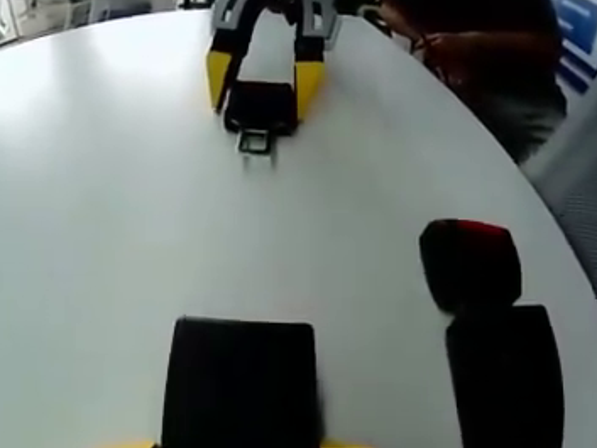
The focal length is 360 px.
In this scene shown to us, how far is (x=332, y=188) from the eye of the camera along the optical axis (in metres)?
0.23

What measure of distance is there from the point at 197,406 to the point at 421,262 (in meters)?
0.15

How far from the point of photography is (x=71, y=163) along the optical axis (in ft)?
0.72

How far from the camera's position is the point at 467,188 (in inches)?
10.01

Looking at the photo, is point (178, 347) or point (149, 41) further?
point (149, 41)

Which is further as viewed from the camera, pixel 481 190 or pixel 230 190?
pixel 481 190

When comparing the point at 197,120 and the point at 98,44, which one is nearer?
the point at 197,120

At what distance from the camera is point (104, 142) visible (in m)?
0.24

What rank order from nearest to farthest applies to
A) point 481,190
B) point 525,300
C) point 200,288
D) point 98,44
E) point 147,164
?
point 200,288 → point 525,300 → point 147,164 → point 481,190 → point 98,44

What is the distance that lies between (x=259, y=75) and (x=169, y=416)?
0.32m

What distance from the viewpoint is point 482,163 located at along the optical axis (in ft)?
0.94

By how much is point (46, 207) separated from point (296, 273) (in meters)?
0.16

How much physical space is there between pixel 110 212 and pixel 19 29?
4122mm

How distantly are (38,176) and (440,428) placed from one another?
0.957 ft

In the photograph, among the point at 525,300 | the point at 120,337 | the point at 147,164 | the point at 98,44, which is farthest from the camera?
the point at 98,44

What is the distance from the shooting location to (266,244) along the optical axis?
0.617ft

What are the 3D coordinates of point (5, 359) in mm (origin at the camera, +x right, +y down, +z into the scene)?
(-137, 62, 118)

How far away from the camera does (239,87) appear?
0.832 feet

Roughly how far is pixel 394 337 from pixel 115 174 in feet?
0.64

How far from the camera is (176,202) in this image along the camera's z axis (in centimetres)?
20.2

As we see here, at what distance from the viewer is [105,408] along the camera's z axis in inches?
4.58

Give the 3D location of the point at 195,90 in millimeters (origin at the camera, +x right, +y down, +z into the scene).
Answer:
(-89, -125, 303)

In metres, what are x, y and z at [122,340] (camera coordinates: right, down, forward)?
(-0.077, 0.051, 0.139)
